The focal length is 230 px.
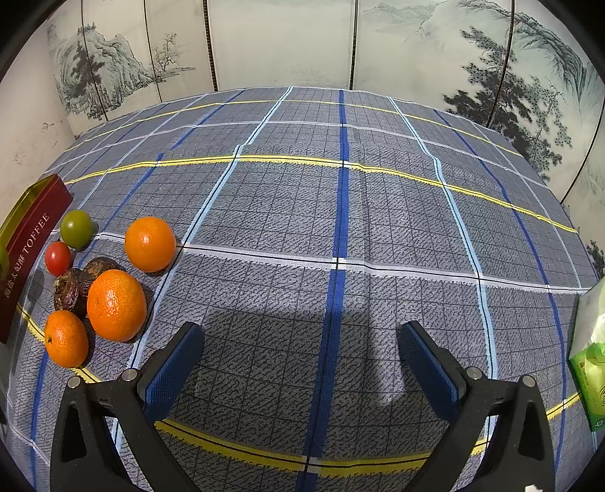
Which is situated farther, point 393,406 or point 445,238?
point 445,238

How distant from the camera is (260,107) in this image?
1.023ft

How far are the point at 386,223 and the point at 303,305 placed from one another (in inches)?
3.30

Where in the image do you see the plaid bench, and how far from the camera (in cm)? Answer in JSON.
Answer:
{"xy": [340, 212], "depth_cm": 16.1}

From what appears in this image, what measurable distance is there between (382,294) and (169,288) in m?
0.127

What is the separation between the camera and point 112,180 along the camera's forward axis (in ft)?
0.685

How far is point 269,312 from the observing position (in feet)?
0.388

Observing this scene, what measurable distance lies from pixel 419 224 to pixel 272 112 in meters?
0.266

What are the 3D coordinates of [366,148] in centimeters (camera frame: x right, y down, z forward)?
(6.9, -11.5, 22.1)

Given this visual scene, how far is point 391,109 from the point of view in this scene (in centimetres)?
32.3

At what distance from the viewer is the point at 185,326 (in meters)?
0.095

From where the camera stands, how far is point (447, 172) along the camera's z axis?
204 mm

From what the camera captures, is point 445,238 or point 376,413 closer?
point 376,413

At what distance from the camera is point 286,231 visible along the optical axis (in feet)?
0.497

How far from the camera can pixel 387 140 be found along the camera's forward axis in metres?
0.238

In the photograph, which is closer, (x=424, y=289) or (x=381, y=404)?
(x=381, y=404)

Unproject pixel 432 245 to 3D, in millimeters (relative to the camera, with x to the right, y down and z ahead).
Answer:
(92, -8, 144)

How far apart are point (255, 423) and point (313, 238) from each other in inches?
4.41
